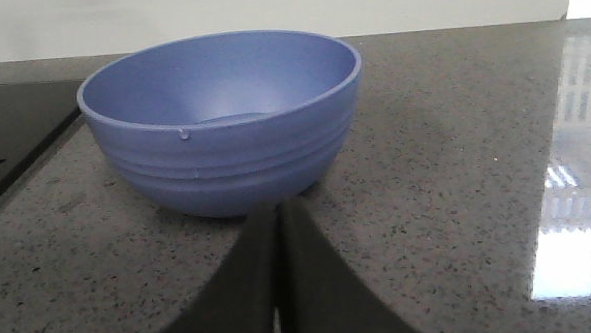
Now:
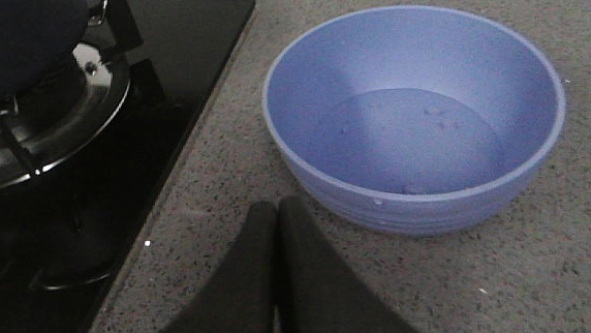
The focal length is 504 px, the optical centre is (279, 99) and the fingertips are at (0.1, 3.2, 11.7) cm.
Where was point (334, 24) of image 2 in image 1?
[163, 47]
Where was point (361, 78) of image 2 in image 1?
[200, 106]
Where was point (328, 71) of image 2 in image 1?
[162, 95]
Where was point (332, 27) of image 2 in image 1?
[161, 51]
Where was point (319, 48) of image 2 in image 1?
[150, 70]
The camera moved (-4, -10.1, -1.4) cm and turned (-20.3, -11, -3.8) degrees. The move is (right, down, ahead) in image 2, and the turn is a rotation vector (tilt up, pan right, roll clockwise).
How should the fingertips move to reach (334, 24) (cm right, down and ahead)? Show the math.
Match in image 1: (163, 47)
Lens distortion: small
Corrected for the turn = (163, 47) rotated by (20.3, 11, 3.8) degrees = (266, -150)
Parallax in y = -150 - 24 = -174 px
Pixels from centre = -150 - 99 = -249 px
Depth = (focal length * move down - pixels from centre * move ahead) / parallax = (504 * (-10.1) - (-249) * (-1.4)) / (-174) = (-5090.4 - 348.6) / (-174) = -5439 / (-174) = 31.3 cm
Right of the camera = (x - centre x) * depth / focal length = (334 - 279) * 31.3 / 504 = 3.4 cm
Down from the camera = (y - centre y) * depth / focal length = (24 - 99) * 31.3 / 504 = -4.7 cm
Offset = (right, down, depth) - fingertips = (3.4, -4.7, 31.3) - (0.1, 3.2, 11.7) = (3.3, -7.9, 19.6) cm
Between the fingers? no
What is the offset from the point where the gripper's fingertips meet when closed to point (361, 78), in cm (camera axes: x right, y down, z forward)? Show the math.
Match in image 1: (200, 106)
Lens distortion: small
Corrected for the turn = (200, 106) rotated by (20.3, 11, 3.8) degrees = (302, -81)
Parallax in y = -81 - 78 = -159 px
Pixels from centre = -81 - 99 = -180 px
Depth = (focal length * move down - pixels from centre * move ahead) / parallax = (504 * (-10.1) - (-180) * (-1.4)) / (-159) = (-5090.4 - 252) / (-159) = -5342.4 / (-159) = 33.6 cm
Right of the camera = (x - centre x) * depth / focal length = (361 - 279) * 33.6 / 504 = 5.5 cm
Down from the camera = (y - centre y) * depth / focal length = (78 - 99) * 33.6 / 504 = -1.4 cm
Offset = (right, down, depth) - fingertips = (5.5, -1.4, 33.6) - (0.1, 3.2, 11.7) = (5.4, -4.6, 21.9) cm
Between the fingers? no
